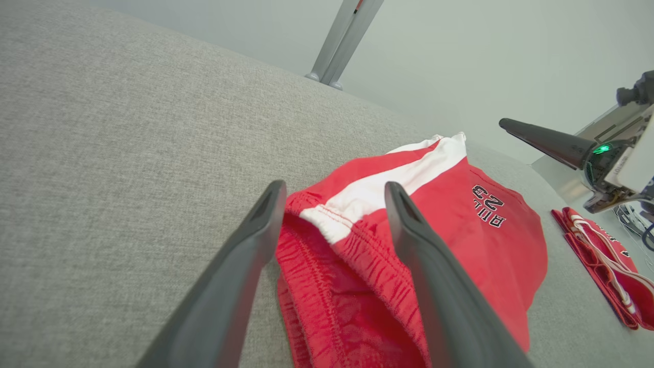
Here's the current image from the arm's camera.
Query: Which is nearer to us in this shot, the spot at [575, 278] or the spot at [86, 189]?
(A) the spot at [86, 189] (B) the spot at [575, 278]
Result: (A)
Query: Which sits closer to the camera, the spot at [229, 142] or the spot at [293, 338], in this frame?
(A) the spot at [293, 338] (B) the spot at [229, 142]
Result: (A)
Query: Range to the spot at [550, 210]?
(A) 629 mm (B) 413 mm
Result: (B)
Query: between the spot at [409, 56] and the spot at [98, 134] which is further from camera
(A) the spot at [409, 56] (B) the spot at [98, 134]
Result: (A)
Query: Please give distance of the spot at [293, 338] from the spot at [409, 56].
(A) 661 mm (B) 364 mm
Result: (A)
